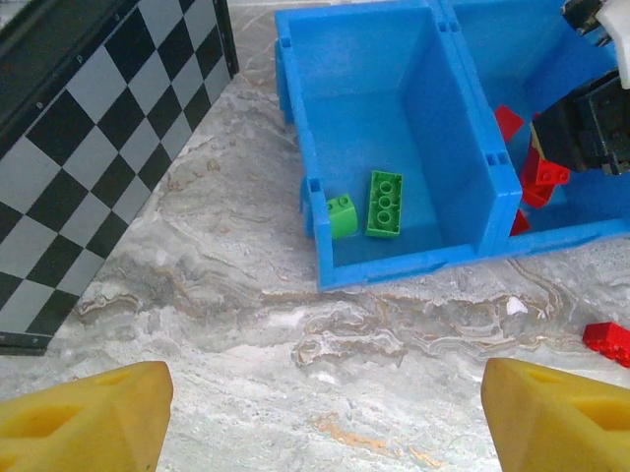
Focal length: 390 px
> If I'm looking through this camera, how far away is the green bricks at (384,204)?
It's about 15.4 in away.
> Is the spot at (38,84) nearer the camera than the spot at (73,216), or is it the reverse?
That would be the spot at (38,84).
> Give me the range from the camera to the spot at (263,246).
Roughly 15.2 in from the viewpoint.
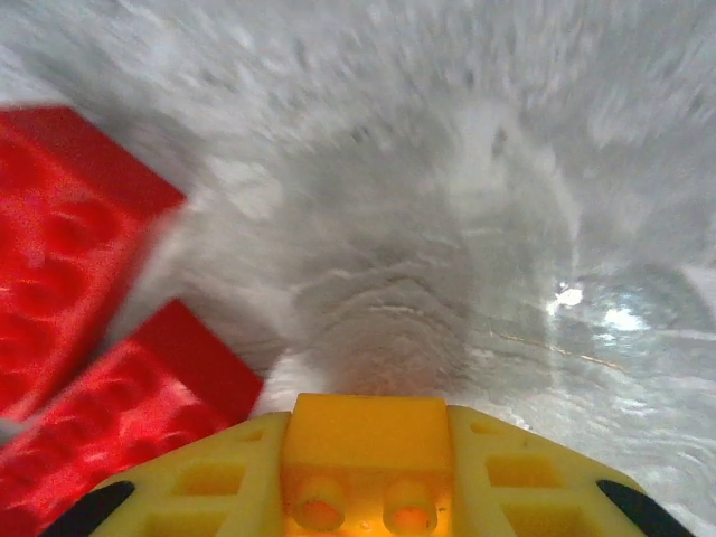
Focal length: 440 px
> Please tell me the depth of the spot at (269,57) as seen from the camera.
Its depth is about 3.2 in.
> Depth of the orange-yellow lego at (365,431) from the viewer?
I'd estimate 3.3 in.
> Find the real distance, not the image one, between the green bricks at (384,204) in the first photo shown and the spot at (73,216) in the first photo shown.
About 10.8 in apart.
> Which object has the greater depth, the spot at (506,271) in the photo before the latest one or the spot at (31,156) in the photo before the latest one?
I'd go with the spot at (506,271) in the photo before the latest one.
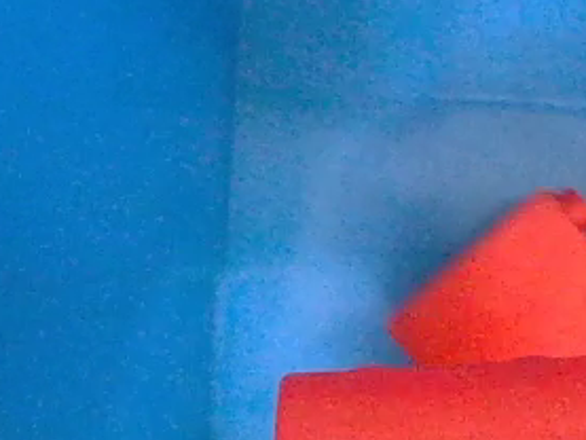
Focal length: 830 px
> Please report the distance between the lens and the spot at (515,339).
I'd estimate 5.6 in.
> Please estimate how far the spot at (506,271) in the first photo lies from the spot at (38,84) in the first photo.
About 16.4 in, straight-line.
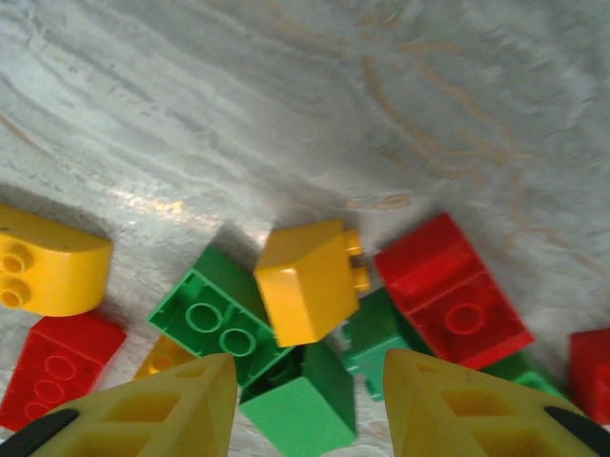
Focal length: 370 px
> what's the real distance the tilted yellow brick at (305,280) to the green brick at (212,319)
Looks like 1.8 in.
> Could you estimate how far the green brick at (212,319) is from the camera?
It's roughly 5.7 in from the lens.
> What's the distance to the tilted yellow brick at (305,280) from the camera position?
About 4.7 in.
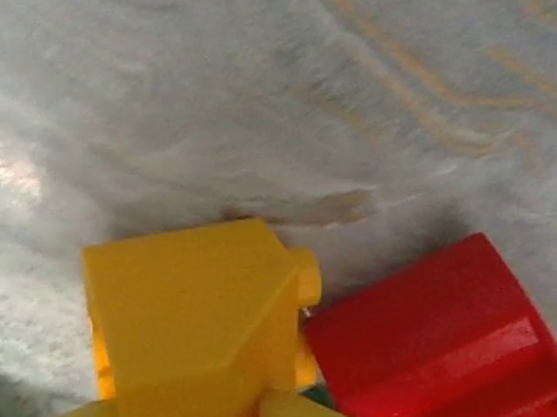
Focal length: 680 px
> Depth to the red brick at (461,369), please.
Approximately 4.1 in.
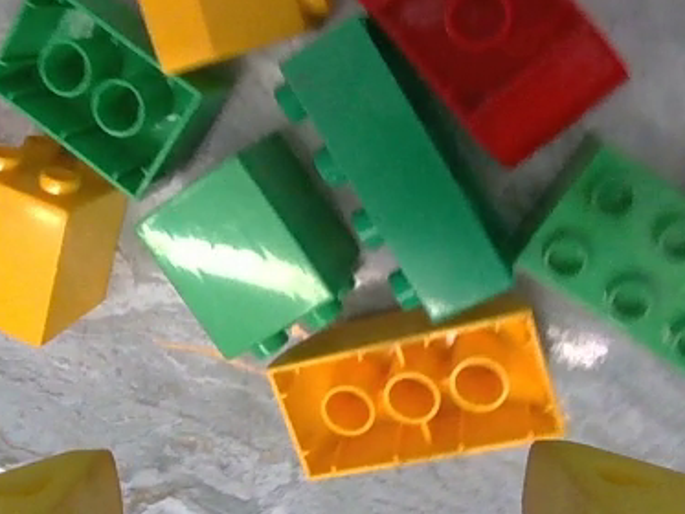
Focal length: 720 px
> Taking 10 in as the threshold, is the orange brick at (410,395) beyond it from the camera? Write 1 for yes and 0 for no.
0
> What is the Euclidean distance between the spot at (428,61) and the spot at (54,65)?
That's roughly 3.5 in.
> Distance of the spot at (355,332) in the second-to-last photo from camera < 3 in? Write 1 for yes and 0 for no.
0
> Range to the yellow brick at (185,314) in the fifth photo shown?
I'd estimate 3.6 in.
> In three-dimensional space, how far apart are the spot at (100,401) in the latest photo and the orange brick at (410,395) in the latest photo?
Around 3.9 in, point to point.
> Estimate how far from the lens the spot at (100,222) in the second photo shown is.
I'd say 3.1 in.
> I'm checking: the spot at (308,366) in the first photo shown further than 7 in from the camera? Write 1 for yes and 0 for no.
1
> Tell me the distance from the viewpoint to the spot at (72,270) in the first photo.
Depth: 13.0 in.
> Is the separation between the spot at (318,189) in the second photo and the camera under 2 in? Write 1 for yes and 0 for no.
0
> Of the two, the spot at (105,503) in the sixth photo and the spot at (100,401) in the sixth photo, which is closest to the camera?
The spot at (105,503) in the sixth photo, it seems.
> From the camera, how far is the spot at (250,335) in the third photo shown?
That's 7.1 in.
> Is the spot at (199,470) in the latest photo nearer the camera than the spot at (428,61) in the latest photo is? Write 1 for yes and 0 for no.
0
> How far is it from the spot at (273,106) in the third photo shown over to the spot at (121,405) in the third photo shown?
approx 3.0 in
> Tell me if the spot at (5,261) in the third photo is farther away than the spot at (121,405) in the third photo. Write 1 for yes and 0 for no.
0
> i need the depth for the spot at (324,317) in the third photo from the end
Around 5.0 in.
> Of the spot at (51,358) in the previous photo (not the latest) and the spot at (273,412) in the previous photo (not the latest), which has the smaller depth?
That would be the spot at (273,412) in the previous photo (not the latest).
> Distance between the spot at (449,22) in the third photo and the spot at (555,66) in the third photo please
approx 1.0 in
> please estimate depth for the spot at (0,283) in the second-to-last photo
About 4.3 in.
